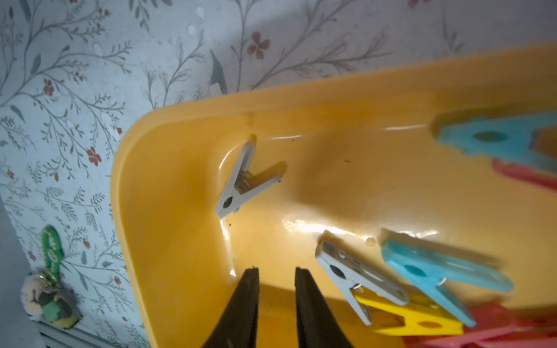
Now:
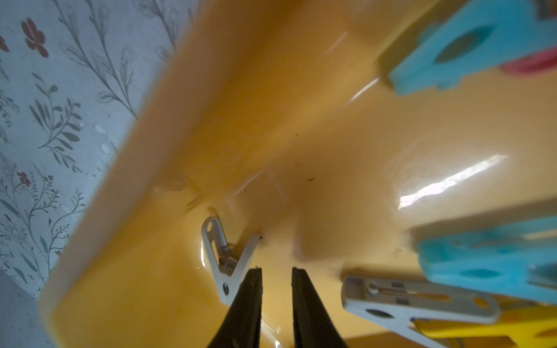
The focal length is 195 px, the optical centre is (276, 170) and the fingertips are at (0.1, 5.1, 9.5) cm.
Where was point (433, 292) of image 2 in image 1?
[375, 276]
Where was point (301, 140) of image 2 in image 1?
[359, 131]
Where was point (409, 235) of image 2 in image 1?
[383, 233]
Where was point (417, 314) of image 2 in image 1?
[362, 283]
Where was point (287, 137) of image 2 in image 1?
[349, 123]
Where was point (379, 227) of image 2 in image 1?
[367, 217]
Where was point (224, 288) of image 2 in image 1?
[227, 201]
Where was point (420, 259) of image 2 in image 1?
[384, 249]
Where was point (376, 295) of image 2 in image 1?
[342, 259]
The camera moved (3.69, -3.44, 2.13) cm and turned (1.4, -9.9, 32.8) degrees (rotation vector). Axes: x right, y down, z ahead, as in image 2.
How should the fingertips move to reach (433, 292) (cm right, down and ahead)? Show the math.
Same point in image 1: (375, 276)
Lens distortion: small
With the camera's turn undone = (375, 276) rotated by (-1.4, 9.9, -32.8) degrees = (474, 205)
Parallax in y = 205 − 292 = -87 px
Pixels from centre = 205 − 170 = 35 px
Depth = (focal length × move down − pixels from centre × move ahead) ÷ parallax = (195 × (-3.44) − 35 × 2.13) ÷ (-87) = (-670.8 − 74.55) ÷ (-87) = -745.35 ÷ (-87) = 8.6 cm
Right of the camera ≈ 6.9 cm
Down from the camera ≈ 5.0 cm
From the fingertips = (right, down, depth) − fingertips = (6.9, 5.0, 8.6) − (0.1, 5.1, 9.5) = (6.8, -0.1, -0.9) cm
If I closed now, would that point be between the fingertips? no
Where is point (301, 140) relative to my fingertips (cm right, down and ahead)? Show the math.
Same point in image 1: (359, 131)
Lens distortion: small
With the camera's turn undone = (359, 131) rotated by (-1.4, 9.9, -32.8) degrees = (362, 82)
Parallax in x = 362 − 301 = 61 px
Pixels from centre = 362 − 276 = 86 px
Depth = (focal length × move right − pixels from centre × move ahead) ÷ parallax = (195 × 3.69 − 86 × 2.13) ÷ 61 = (719.55 − 183.18) ÷ 61 = 536.37 ÷ 61 = 8.8 cm
Right of the camera = (x − centre x) × depth ÷ focal length = (301 − 276) × 8.8 ÷ 195 = 1.1 cm
Down from the camera = (y − centre y) × depth ÷ focal length = (140 − 170) × 8.8 ÷ 195 = -1.4 cm
From the fingertips = (right, down, depth) − fingertips = (1.1, -1.4, 8.8) − (0.1, 5.1, 9.5) = (1.0, -6.5, -0.7) cm
If I closed now, would that point be between the fingertips? no
